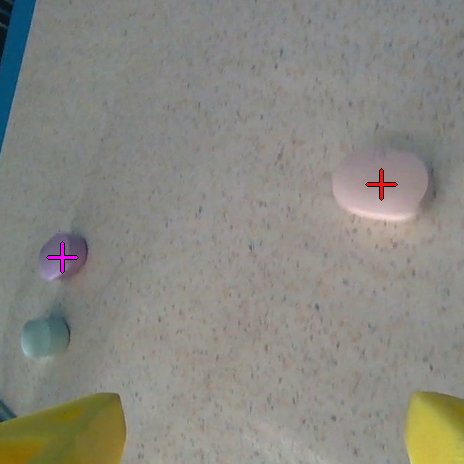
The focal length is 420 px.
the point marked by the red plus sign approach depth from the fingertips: 17 cm.
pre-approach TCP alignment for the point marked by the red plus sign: Right by 7 cm, up by 0 cm.
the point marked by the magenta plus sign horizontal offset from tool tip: Left by 20 cm.
